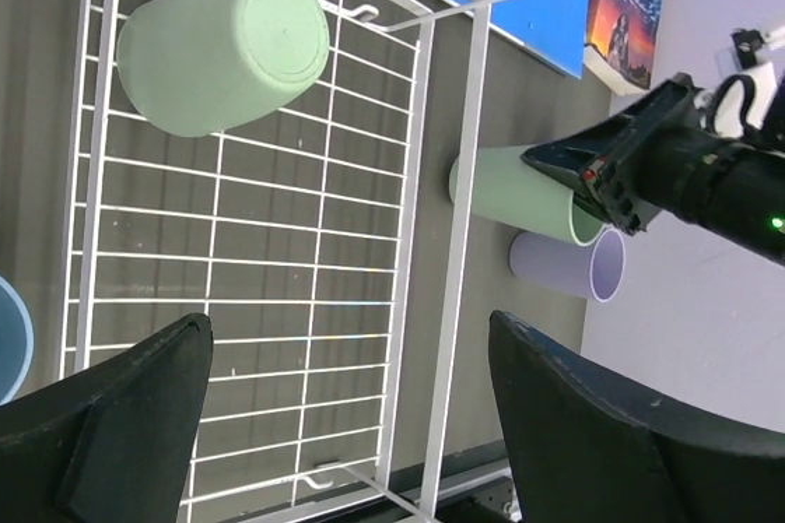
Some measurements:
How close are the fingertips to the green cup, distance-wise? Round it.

~15 centimeters.

